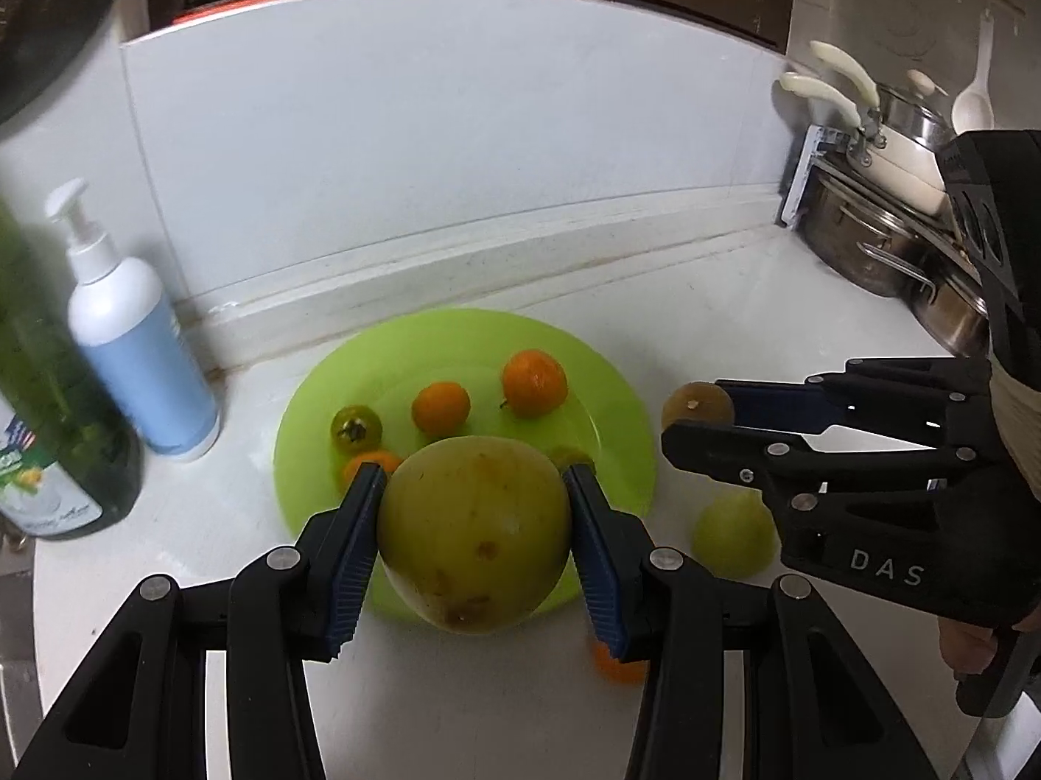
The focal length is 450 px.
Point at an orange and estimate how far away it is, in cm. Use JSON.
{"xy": [534, 381], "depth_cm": 26.1}
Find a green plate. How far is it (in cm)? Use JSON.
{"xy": [382, 367], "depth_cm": 29.9}
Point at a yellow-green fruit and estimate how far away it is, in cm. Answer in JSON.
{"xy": [472, 521], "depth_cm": 8.8}
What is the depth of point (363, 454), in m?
0.228
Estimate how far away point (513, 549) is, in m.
0.086
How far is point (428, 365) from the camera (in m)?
0.308
